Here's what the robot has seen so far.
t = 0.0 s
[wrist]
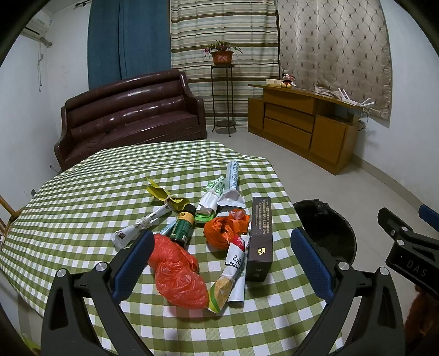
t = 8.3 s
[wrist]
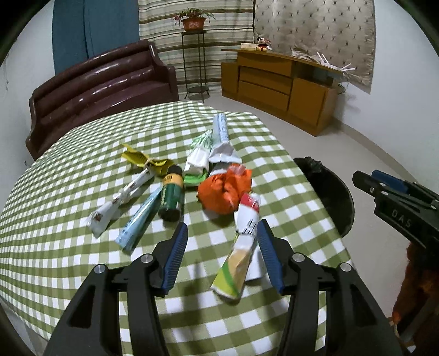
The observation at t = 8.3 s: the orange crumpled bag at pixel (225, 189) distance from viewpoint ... 15.4 cm
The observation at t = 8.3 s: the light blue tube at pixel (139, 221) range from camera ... 15.3 cm
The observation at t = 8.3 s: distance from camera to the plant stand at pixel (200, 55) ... 164.4 cm
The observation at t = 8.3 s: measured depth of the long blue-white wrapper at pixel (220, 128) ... 22.4 cm
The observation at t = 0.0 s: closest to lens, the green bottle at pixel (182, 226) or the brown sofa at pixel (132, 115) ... The green bottle
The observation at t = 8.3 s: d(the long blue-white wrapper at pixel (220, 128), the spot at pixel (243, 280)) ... 18.6 cm
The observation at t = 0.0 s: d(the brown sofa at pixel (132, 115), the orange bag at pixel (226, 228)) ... 214.0 cm
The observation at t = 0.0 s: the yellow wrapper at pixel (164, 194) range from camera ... 27.5 cm
